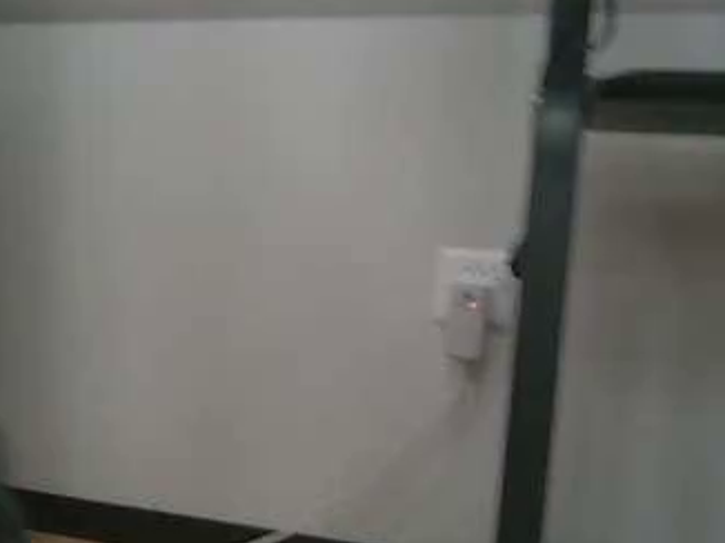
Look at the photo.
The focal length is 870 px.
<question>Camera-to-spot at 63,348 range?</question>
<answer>The depth is 1171 mm.</answer>
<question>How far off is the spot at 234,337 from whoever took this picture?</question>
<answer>That's 1101 mm.</answer>
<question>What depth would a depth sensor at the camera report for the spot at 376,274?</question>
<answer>1044 mm or so.</answer>
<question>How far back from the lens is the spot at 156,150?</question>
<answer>Estimated at 1110 mm.</answer>
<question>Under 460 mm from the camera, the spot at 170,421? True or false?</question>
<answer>false</answer>
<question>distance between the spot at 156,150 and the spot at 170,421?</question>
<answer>Estimated: 349 mm.</answer>
